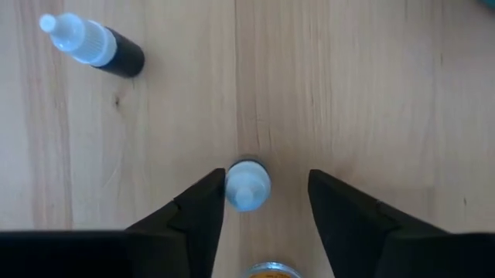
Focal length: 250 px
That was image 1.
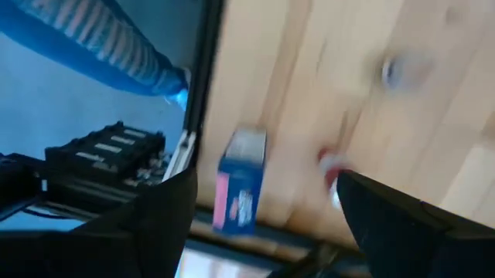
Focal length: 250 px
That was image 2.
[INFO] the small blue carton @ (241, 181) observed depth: 217 millimeters
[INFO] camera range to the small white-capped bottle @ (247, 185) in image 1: 90 millimeters
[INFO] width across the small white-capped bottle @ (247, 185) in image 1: 18 millimeters
